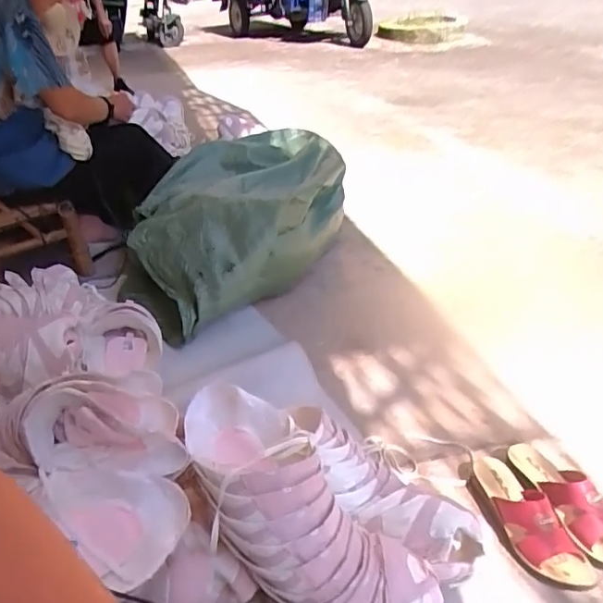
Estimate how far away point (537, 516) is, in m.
0.82
